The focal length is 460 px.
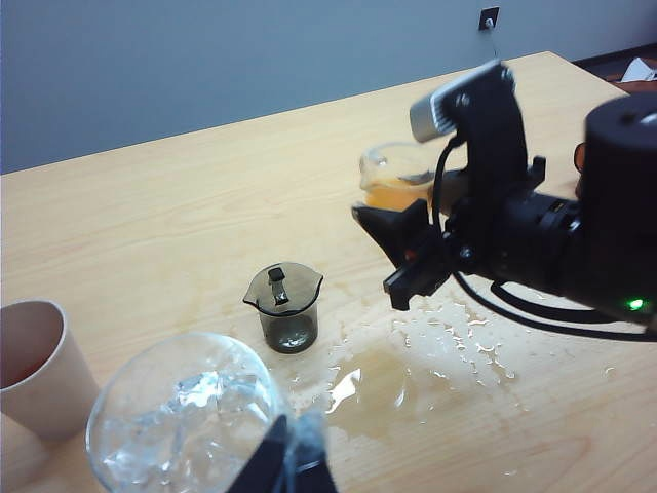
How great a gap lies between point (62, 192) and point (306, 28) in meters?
1.353

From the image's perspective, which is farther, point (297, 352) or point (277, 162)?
point (277, 162)

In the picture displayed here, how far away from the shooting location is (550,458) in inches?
13.57

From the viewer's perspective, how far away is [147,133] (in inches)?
67.80

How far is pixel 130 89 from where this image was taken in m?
1.599

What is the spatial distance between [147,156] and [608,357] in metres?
0.593

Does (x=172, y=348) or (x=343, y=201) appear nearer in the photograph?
(x=172, y=348)

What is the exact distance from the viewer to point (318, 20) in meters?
1.707

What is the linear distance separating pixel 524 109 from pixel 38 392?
698 mm

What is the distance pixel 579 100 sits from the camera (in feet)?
2.389

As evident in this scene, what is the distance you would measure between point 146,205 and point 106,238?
0.209 ft

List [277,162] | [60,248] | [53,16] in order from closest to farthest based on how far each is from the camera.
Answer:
[60,248] < [277,162] < [53,16]

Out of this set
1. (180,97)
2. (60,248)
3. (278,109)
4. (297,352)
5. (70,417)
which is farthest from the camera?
(278,109)

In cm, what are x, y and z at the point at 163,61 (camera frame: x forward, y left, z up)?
(157.9, 58.4, 62.9)

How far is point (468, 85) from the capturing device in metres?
0.253

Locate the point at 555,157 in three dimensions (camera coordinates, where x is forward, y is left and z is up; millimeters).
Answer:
(618, -289, 119)

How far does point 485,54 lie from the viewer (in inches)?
86.00

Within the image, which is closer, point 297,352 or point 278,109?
point 297,352

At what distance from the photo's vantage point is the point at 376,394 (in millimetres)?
384

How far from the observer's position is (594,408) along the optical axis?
0.371m

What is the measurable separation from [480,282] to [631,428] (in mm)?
171

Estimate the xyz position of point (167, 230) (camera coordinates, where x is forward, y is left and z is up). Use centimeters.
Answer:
(53.6, 19.4, 2.0)

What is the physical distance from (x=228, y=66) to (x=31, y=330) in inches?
59.31
